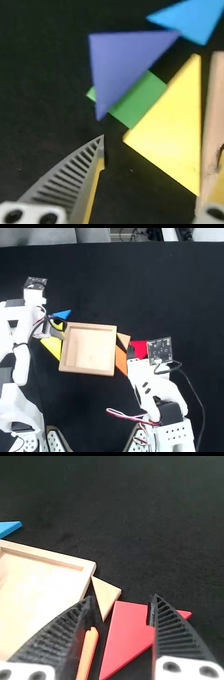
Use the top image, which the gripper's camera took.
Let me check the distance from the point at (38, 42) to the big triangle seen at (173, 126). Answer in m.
roughly 0.096 m
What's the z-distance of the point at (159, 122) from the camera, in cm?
roughly 13.3 cm
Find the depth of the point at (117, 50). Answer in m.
roughly 0.108 m
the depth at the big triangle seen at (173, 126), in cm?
roughly 13.3 cm
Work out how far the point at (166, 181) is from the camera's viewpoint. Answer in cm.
roughly 14.8 cm
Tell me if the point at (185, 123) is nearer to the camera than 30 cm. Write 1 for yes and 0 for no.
1
